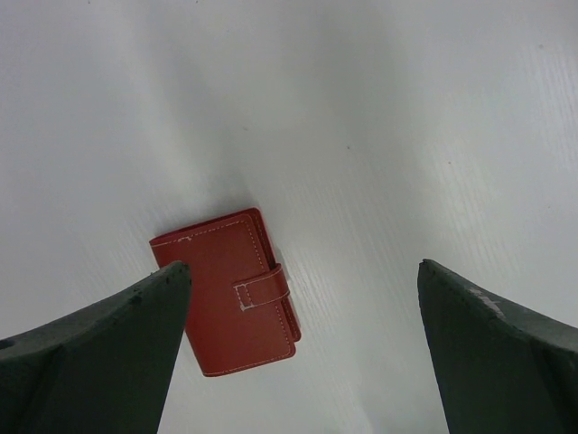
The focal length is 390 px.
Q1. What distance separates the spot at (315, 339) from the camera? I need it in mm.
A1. I'd estimate 295 millimeters.

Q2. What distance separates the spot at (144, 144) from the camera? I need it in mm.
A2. I'd estimate 265 millimeters.

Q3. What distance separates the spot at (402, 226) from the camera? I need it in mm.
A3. I'd estimate 276 millimeters.

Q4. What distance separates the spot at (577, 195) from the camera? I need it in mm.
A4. I'd estimate 270 millimeters.

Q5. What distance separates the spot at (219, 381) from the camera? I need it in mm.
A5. I'd estimate 303 millimeters.

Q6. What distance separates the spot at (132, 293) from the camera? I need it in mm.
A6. I'd estimate 109 millimeters.

